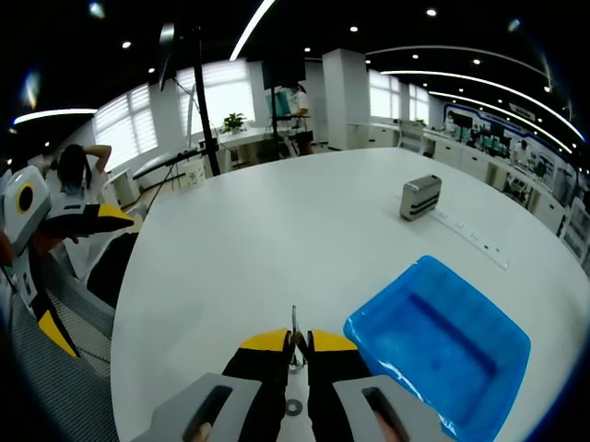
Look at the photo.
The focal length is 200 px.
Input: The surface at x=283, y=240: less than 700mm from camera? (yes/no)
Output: yes
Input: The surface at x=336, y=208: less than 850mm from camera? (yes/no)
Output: yes
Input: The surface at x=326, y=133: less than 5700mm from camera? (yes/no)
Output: yes
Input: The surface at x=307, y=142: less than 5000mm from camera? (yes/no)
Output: yes
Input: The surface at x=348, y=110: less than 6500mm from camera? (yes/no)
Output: yes
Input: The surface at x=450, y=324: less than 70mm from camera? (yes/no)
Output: no
